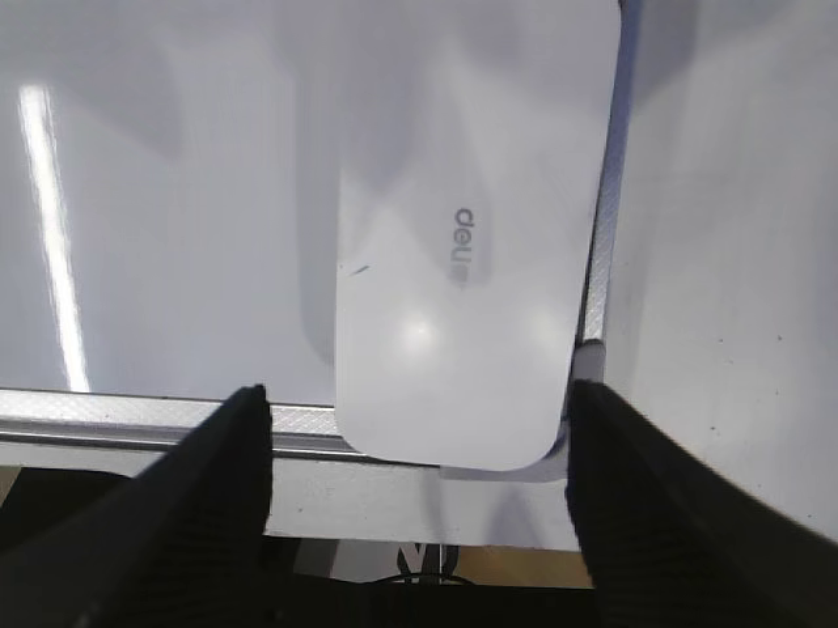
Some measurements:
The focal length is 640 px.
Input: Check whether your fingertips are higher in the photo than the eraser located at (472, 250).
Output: No.
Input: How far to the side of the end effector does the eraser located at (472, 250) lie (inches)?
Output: Close to 0.6 in right.
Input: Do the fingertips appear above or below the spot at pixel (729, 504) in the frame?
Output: The fingertips appear above the spot at pixel (729, 504) in the frame.
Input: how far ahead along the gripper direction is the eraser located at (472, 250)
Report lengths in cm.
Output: Around 4.4 cm forward.
